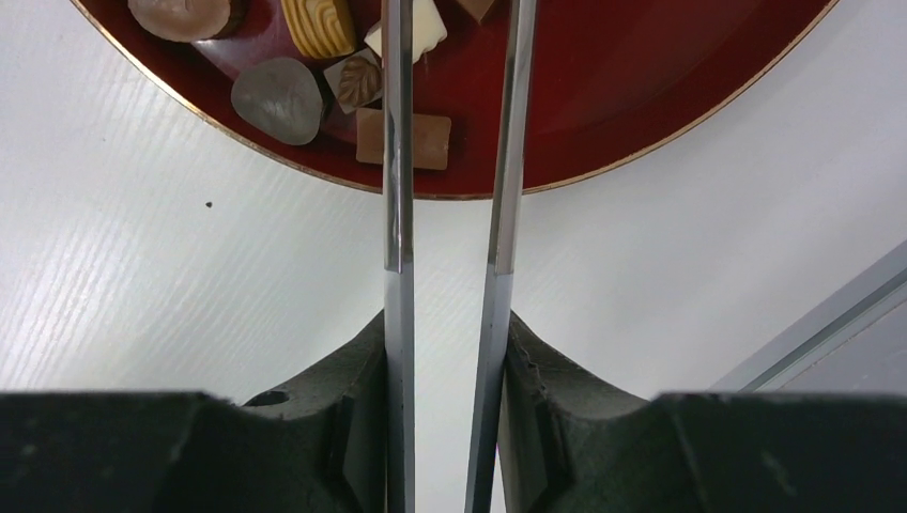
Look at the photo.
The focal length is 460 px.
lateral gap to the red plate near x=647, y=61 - right 8.0 cm
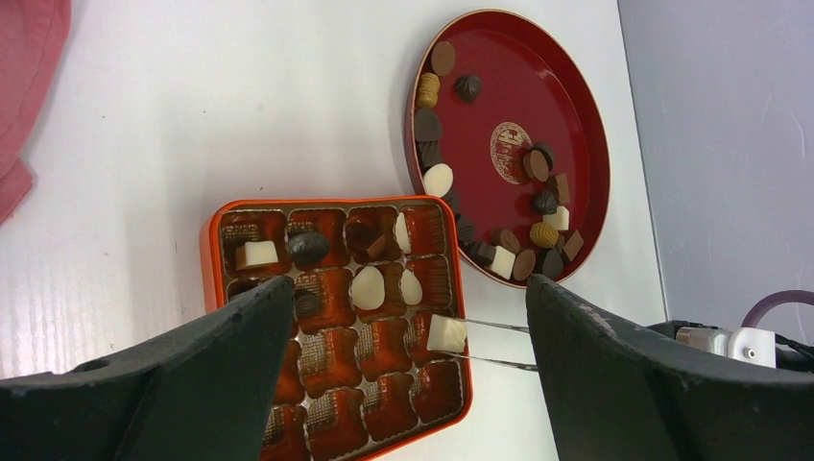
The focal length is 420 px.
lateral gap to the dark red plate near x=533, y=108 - right 14.7 cm
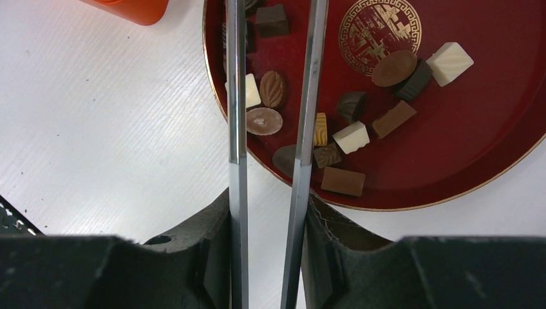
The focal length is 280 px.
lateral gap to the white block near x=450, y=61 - right 14.6 cm
